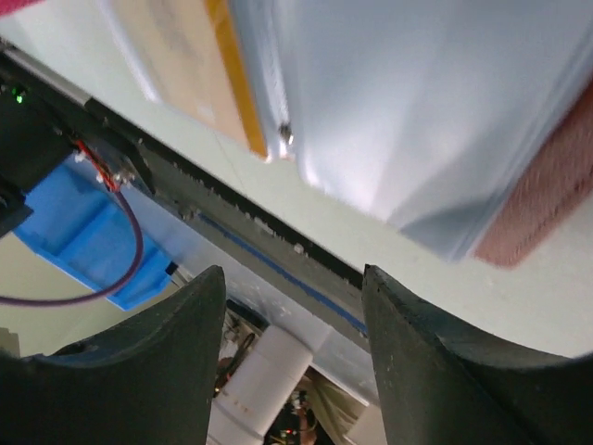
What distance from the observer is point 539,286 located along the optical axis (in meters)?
0.122

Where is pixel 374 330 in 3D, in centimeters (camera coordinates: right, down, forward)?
(2.4, 3.3, 12.2)

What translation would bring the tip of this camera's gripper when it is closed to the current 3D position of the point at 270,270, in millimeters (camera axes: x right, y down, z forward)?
(-19, 18, 151)

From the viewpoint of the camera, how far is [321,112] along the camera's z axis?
111mm

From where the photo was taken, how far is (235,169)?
0.198m

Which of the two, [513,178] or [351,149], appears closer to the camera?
[513,178]

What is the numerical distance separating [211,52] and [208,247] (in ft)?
0.951

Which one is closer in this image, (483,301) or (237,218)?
(483,301)

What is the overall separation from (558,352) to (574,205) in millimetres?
86

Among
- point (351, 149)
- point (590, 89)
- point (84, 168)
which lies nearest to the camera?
point (590, 89)

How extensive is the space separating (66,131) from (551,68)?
324 millimetres

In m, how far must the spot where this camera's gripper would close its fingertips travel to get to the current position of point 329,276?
0.094

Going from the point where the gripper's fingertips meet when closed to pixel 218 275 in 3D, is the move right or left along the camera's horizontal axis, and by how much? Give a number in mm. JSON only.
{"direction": "left", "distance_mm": 25}

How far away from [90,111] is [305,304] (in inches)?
8.33

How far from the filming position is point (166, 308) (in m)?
0.099

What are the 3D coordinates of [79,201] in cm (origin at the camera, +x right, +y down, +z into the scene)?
(-29.9, -2.9, 54.4)

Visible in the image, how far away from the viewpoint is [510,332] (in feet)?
0.520

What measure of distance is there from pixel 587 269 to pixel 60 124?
1.083 feet

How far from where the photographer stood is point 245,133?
0.444ft

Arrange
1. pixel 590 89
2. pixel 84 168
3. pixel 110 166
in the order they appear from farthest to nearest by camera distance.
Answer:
pixel 84 168 → pixel 110 166 → pixel 590 89

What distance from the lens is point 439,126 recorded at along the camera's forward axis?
0.300 ft

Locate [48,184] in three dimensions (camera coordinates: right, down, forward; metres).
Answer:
(-0.324, -0.049, 0.515)

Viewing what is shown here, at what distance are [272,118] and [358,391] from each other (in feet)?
1.810

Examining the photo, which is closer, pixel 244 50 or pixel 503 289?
pixel 244 50

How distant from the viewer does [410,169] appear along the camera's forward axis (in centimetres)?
10.9

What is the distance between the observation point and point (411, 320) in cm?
9.0

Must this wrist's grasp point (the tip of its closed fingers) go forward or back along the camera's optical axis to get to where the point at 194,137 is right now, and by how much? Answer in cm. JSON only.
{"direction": "forward", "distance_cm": 4.9}
